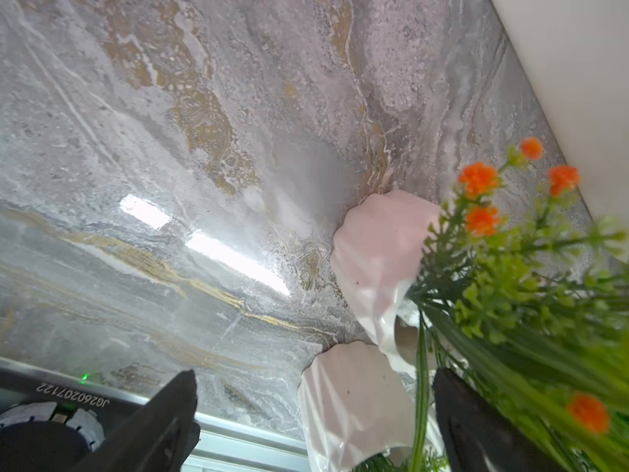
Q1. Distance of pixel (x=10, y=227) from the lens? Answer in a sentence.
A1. It's about 149 mm away.

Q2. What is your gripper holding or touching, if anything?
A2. Your gripper's dark fingers are at a pale, glossy pot with greenery in it.

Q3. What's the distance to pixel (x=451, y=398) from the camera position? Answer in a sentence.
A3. I'd estimate 84 mm.

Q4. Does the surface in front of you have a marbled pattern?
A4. Yes, the surface has a marbled pattern.

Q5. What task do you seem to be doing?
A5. Handling potted artificial plants

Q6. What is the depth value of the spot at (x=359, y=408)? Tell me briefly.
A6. 188 mm or so.

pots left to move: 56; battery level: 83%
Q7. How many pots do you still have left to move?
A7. 56 pots

